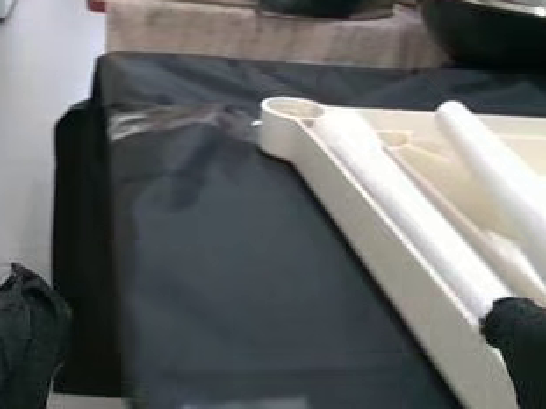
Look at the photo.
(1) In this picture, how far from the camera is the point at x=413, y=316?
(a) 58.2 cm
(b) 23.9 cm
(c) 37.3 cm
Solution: c
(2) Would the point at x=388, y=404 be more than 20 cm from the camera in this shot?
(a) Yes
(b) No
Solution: a
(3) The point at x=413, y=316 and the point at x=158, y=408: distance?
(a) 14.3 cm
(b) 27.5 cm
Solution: a
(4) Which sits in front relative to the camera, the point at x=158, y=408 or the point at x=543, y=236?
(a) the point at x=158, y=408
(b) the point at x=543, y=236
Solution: a
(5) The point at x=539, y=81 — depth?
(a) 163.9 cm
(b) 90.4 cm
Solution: b
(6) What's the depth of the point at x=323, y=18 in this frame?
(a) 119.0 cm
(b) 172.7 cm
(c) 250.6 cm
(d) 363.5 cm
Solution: a
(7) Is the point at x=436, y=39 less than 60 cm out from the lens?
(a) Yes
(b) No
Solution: b
